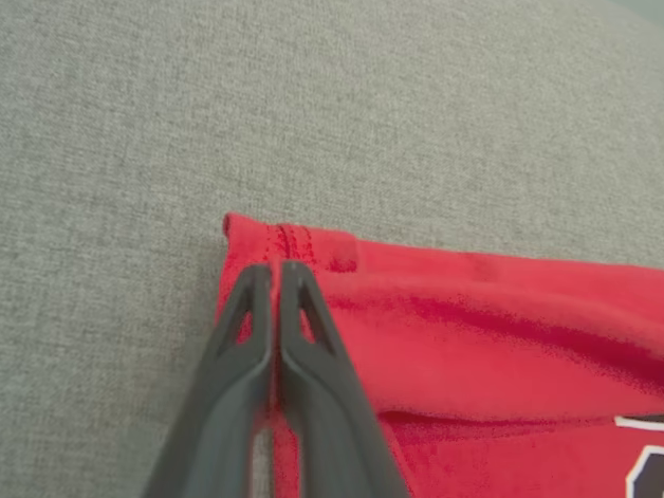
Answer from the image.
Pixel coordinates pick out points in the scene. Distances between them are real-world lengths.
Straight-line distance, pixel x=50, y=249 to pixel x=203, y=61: 8.6 centimeters.
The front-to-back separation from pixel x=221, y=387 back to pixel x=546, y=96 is 18.8 centimeters.
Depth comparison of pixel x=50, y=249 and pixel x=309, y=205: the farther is pixel x=309, y=205.
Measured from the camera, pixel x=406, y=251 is 16.6 centimeters away.
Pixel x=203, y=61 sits 17.2 centimeters from the camera.
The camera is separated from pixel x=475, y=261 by 17.8 centimeters.
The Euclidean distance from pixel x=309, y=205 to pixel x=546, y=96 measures 15.5 centimeters.
